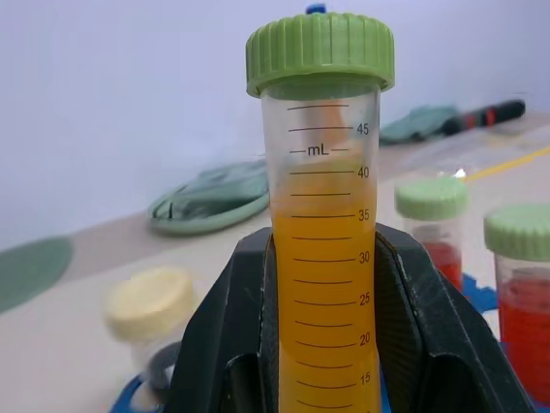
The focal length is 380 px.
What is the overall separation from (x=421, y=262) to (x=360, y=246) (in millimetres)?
14

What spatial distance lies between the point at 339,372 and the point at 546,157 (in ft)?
1.772

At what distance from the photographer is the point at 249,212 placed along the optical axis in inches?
19.28

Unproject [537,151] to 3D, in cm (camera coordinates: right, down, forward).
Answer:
(36.4, -7.6, 51.6)

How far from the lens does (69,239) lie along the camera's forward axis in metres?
0.559

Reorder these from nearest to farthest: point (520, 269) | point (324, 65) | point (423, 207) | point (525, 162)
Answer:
point (324, 65), point (520, 269), point (423, 207), point (525, 162)

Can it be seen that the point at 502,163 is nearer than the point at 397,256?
No

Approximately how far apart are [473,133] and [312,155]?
69.1 centimetres

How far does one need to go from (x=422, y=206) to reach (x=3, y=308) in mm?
433

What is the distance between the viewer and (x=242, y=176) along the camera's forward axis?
54.1cm

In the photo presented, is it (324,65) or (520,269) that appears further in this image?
(520,269)

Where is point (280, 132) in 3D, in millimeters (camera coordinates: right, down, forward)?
(1, -16, 82)

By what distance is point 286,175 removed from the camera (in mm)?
84

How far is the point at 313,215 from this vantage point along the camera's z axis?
8.2 centimetres

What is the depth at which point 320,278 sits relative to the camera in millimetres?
83

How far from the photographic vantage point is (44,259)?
0.508 m

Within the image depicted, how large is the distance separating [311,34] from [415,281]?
0.049m

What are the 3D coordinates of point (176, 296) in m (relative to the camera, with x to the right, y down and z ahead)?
(-0.039, 0.036, 0.154)

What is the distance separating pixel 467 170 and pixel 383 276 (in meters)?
0.485

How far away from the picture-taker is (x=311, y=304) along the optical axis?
3.36 inches

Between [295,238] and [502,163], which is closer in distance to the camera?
[295,238]

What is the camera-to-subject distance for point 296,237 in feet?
0.276

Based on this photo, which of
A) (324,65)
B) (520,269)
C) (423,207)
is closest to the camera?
(324,65)
